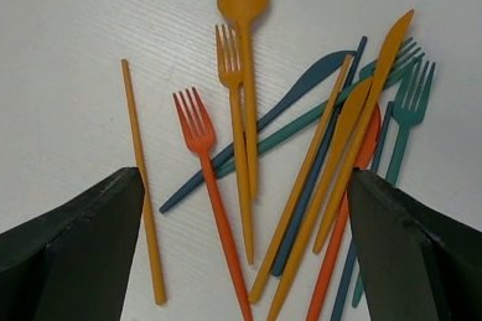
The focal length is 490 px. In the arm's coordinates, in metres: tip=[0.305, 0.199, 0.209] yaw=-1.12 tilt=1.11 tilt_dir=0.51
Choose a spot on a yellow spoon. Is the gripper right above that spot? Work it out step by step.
Yellow spoon: pixel (242, 0)
Going straight down, the gripper lands at: (280, 211)
Error right in the picture ≈ -0.026 m
Error up in the picture ≈ 0.162 m
Picture right, in the arm's axes = (cos(yaw), sin(yaw)) = (cos(-1.12), sin(-1.12)) = (0.436, -0.900)
Picture up, in the arm's axes = (-sin(yaw), cos(yaw)) = (0.900, 0.436)
Move = error right × picture right + error up × picture up = -0.026 × (0.436, -0.900) + 0.162 × (0.900, 0.436) = (0.134, 0.094) m
Target = tip + move = (0.305, 0.199) + (0.134, 0.094) = (0.439, 0.293) m
Length of the move = √(0.134² + 0.094²) = 0.164 m
Lined up (within 0.02 m)? 0.164 ≥ 0.02, so no
